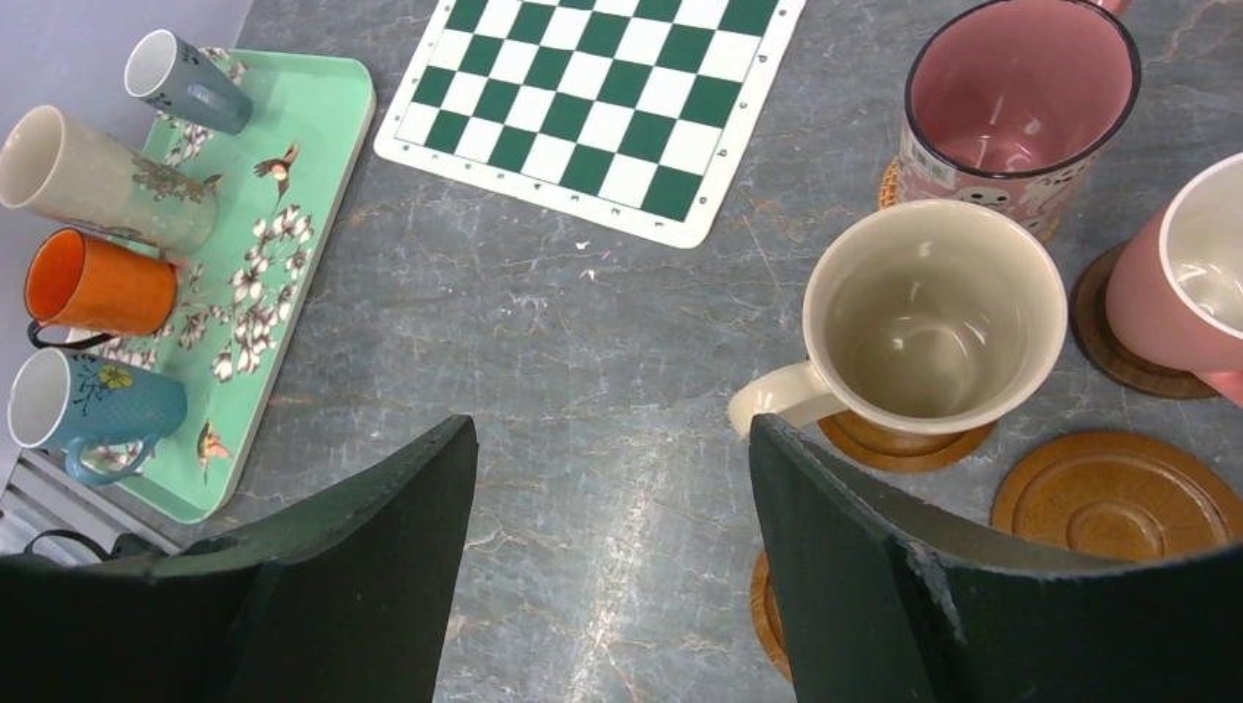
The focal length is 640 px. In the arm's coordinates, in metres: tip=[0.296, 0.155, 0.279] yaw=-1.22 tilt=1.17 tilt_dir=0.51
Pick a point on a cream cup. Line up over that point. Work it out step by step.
Cream cup: at (930, 315)
Where the gripper would land: (776, 482)
Offset right in the image ≈ 0.095 m
Offset up in the image ≈ 0.088 m
Image right, in the arm's axes = (cos(yaw), sin(yaw)) = (cos(-1.22), sin(-1.22)) = (0.344, -0.939)
Image up, in the arm's axes = (-sin(yaw), cos(yaw)) = (0.939, 0.344)
Move = offset right * image right + offset up * image up = 0.095 * (0.344, -0.939) + 0.088 * (0.939, 0.344) = (0.115, -0.059) m
Goal = tip + move = (0.296, 0.155) + (0.115, -0.059) = (0.411, 0.096) m
Distance to move = sqrt(0.115^2 + (-0.059)^2) = 0.129 m
Lined up before the move (within 0.02 m)? 0.129 >= 0.02, so no
